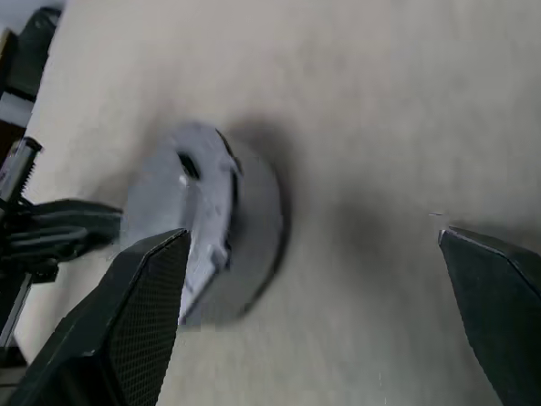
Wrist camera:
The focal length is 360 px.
Question: How far off is the motor housing located at (x=260, y=228) from whoever took this picture, in centimetres?
Answer: About 13.4 cm

Question: Estimate, in the real 3D scene, the distance from pixel (x=480, y=29) to the motor housing located at (x=260, y=228). Give it in centimetres.
Answer: About 9.6 cm

Question: Nearer to camera: pixel (x=480, y=29), or pixel (x=196, y=136)?
Answer: Pixel (x=480, y=29)

